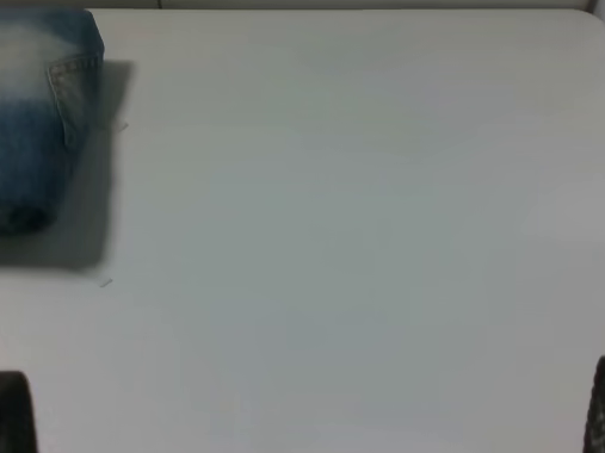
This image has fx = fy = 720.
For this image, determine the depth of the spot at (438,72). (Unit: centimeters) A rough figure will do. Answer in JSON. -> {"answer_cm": 61}
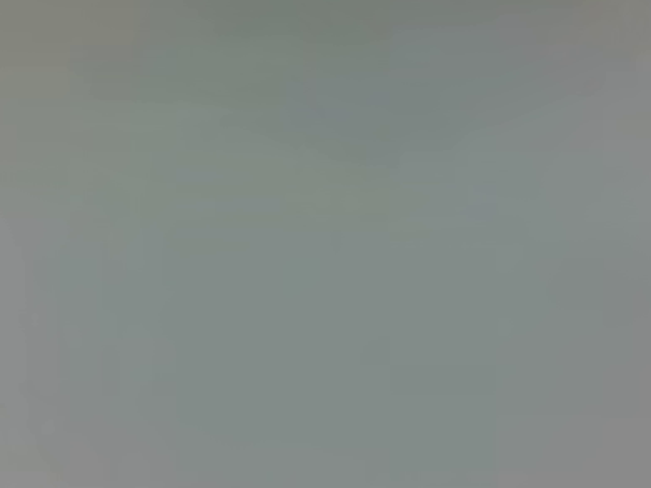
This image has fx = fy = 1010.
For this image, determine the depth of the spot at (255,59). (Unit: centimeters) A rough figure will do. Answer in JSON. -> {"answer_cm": 58}
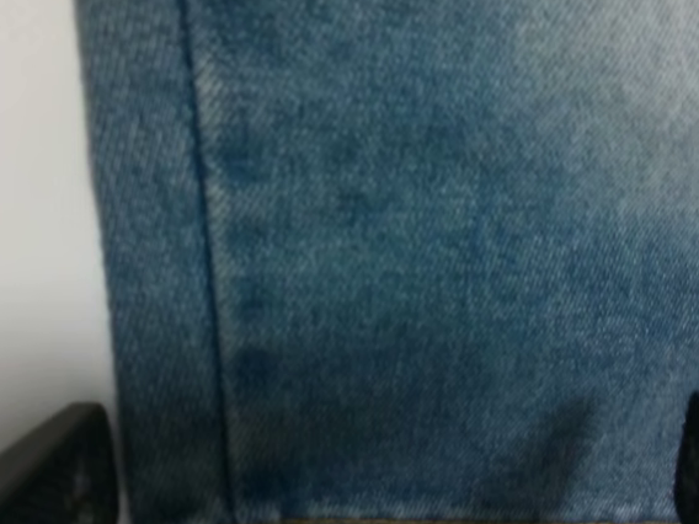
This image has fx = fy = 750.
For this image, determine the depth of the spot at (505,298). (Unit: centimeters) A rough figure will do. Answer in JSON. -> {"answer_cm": 12}
